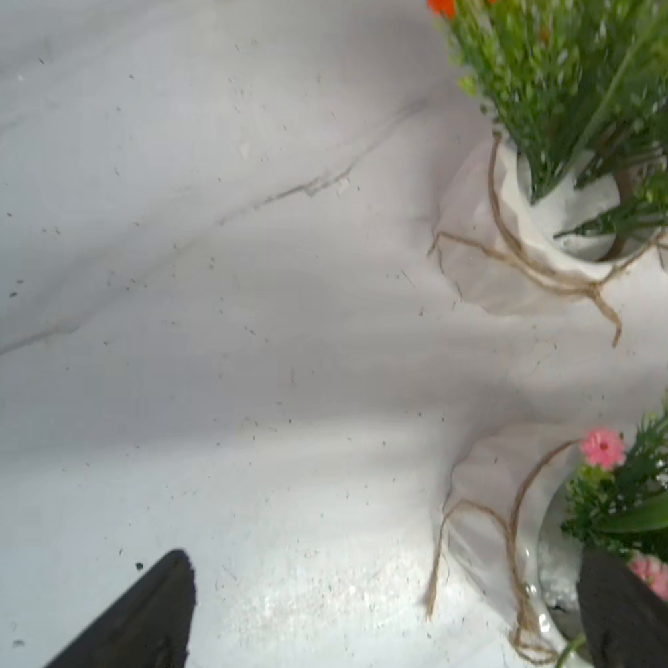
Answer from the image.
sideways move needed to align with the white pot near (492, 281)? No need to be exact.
right: 5 cm
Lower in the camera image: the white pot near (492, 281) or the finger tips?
the finger tips
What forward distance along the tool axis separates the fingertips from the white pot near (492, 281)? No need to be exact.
14 cm
